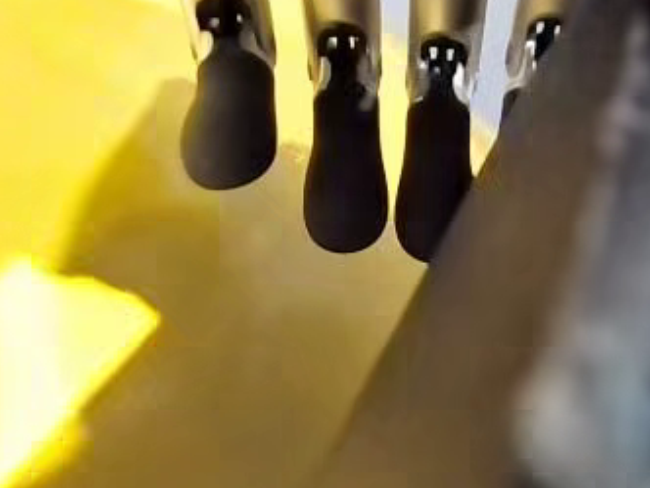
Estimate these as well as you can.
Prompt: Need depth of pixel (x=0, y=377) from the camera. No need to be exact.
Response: Approximately 0.16 meters.

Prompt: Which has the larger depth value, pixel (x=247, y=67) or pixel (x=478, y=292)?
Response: Pixel (x=247, y=67).

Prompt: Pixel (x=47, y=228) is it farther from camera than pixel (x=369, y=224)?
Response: Yep.

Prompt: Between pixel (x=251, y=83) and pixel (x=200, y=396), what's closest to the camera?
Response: Pixel (x=251, y=83).

